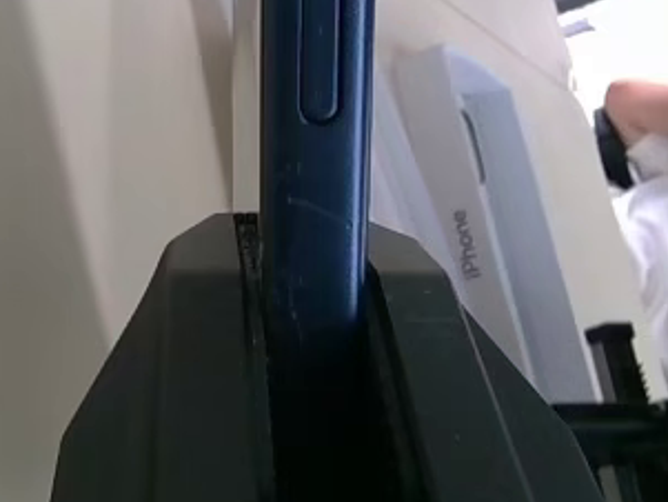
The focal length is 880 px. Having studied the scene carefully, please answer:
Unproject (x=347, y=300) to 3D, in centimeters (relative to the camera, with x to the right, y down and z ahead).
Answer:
(0.1, 0.4, 7.5)

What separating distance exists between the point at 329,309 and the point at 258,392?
0.011 meters

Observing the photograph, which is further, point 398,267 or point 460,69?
point 460,69

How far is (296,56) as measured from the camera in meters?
0.071

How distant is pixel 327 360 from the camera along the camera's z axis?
0.075 meters

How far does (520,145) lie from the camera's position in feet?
1.513

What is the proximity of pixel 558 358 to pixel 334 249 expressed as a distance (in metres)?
0.396

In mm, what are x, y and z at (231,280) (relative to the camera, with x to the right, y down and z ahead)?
(-9, 3, 78)

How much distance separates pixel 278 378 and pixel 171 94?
0.572 ft

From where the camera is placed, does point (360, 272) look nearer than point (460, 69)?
Yes

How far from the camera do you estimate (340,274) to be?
74mm

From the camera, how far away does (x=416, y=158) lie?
15.38 inches

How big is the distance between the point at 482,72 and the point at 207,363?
1.328 ft

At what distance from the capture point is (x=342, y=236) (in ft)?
0.243

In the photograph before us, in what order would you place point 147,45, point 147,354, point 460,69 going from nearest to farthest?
point 147,354 → point 147,45 → point 460,69

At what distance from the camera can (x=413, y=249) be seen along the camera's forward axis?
0.088m

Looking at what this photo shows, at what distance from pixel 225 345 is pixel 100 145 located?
0.147 m

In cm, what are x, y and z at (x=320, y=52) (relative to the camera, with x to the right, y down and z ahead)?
(-0.1, -1.6, 7.2)

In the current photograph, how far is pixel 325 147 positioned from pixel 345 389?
20 mm

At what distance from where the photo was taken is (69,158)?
19.4 centimetres

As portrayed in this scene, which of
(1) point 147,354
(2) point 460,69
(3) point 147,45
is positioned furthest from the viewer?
(2) point 460,69

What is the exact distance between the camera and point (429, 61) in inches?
15.62
